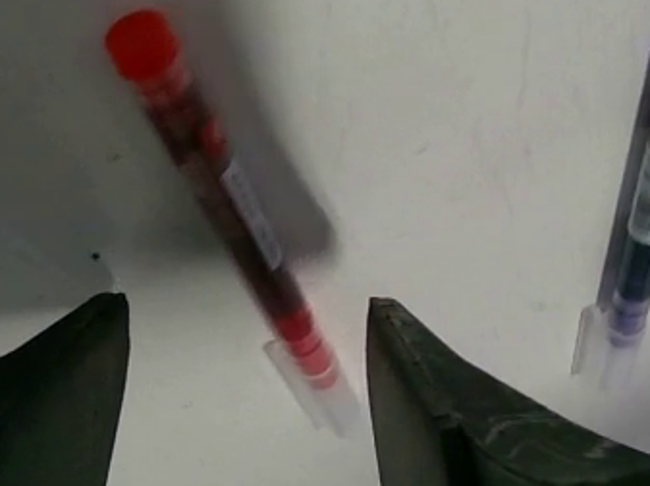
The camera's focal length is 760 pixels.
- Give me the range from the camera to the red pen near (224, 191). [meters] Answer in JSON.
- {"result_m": 0.127}
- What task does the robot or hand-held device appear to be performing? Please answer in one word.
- Grasping
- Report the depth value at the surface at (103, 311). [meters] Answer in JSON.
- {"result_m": 0.130}
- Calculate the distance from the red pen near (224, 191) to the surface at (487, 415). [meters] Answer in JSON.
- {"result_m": 0.059}
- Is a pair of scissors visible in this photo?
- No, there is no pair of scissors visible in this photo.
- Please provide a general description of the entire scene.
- A red pen with a dark midsection and a small white label lies diagonally on a pale surface, casting a soft shadow. Two dark gripper fingers extend into the view from the lower left and lower right. Part of another pen, with bluish-purple and translucent sections, is visible at the right edge.
